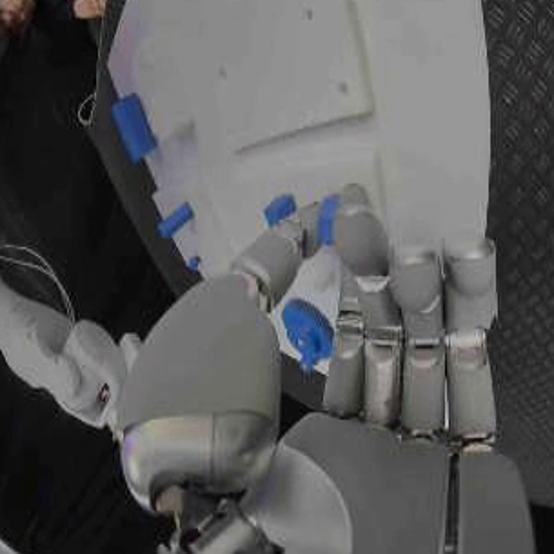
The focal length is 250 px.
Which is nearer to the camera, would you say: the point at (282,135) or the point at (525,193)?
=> It's the point at (525,193).
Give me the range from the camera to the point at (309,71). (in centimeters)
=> About 10 centimeters from the camera.
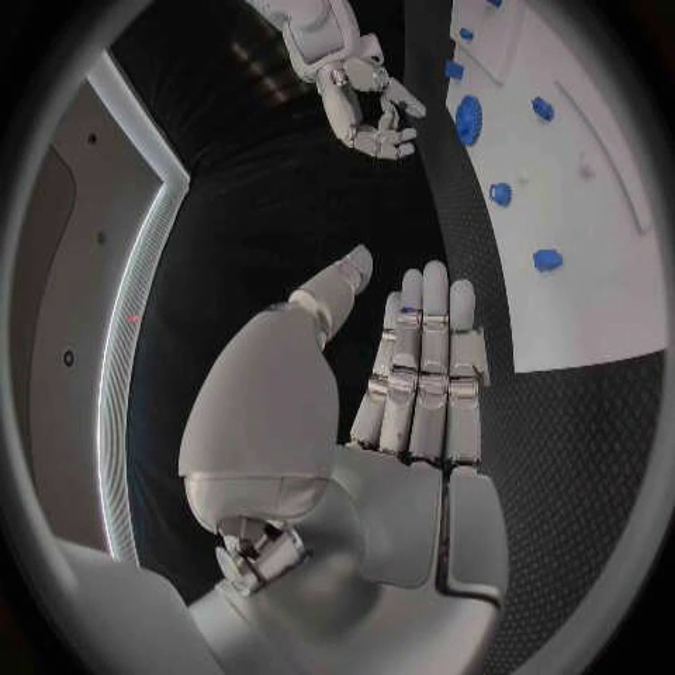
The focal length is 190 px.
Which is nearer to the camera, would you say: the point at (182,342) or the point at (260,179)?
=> It's the point at (182,342).
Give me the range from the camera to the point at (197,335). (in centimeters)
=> About 80 centimeters from the camera.
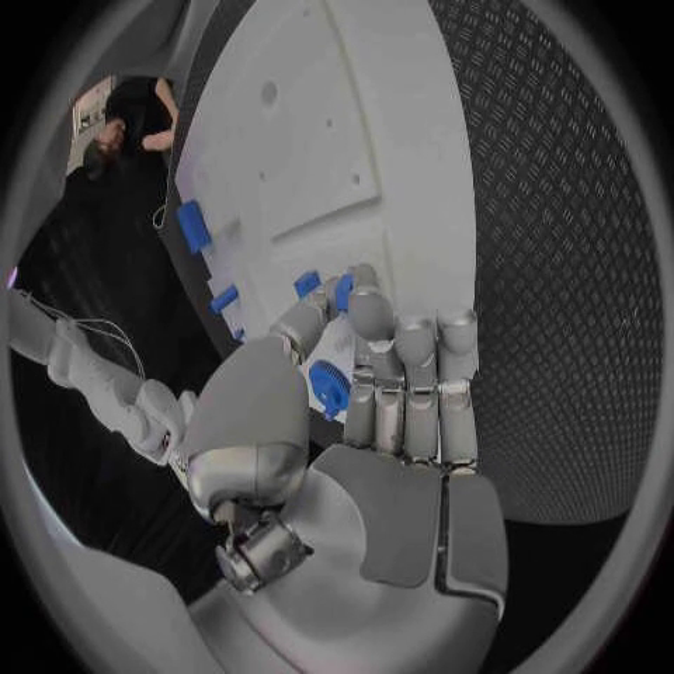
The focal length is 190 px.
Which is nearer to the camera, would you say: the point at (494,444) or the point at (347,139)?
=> It's the point at (347,139).
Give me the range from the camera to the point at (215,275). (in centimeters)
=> About 28 centimeters from the camera.
